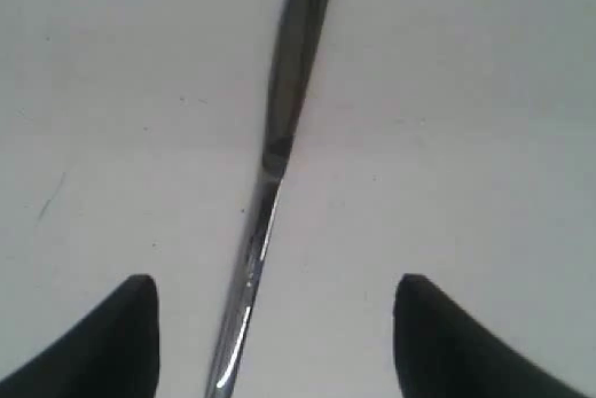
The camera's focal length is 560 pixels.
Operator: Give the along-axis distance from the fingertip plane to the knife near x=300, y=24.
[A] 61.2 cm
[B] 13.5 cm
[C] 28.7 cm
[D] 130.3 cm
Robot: [B]
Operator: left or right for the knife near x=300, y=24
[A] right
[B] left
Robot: [A]
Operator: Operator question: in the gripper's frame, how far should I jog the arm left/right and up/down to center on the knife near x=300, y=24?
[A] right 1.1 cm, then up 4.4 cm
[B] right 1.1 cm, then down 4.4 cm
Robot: [A]
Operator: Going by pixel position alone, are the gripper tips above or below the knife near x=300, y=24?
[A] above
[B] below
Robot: [B]
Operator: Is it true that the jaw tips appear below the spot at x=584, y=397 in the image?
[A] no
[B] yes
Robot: [A]
